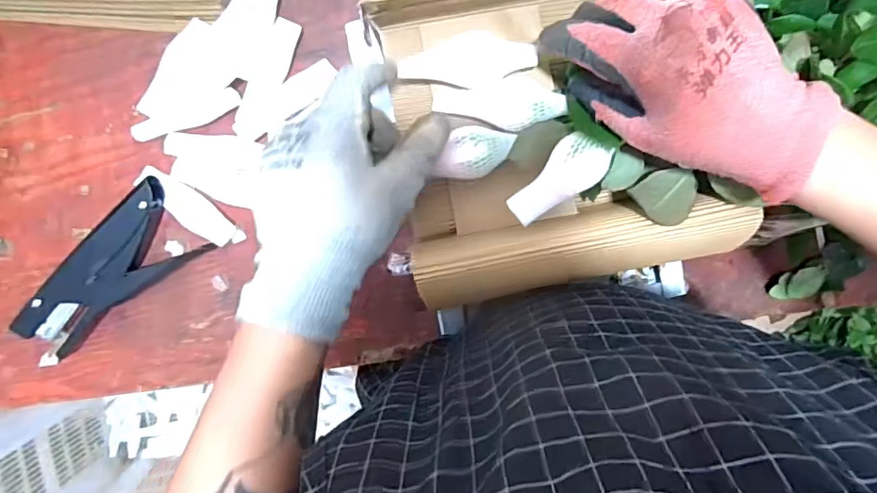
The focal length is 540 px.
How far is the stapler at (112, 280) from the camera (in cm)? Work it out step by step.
Endpoints: (9, 330), (164, 196)
Actual span ≈ 16.4 cm
Span in pixels = √((164 − 9)² + (330 − 196)²) = 205 px
Distance = focal length × actual span / span in pixels = 540 × 16.4 / 205 = 43.2 cm
